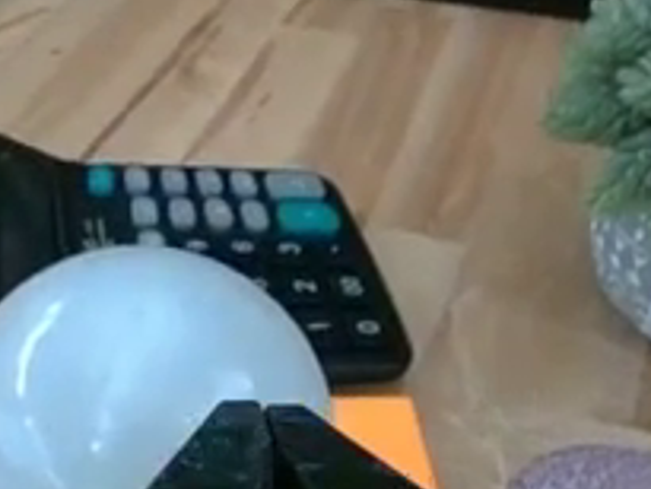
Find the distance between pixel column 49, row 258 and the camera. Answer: ~32.9 centimetres.
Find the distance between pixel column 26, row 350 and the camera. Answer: ~13.2 centimetres.
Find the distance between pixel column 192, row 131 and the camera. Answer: ~46.0 centimetres.
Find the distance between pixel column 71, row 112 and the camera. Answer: ~46.8 centimetres.
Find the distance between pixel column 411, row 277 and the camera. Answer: ~38.6 centimetres.
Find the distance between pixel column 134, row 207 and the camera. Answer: ~36.5 centimetres.
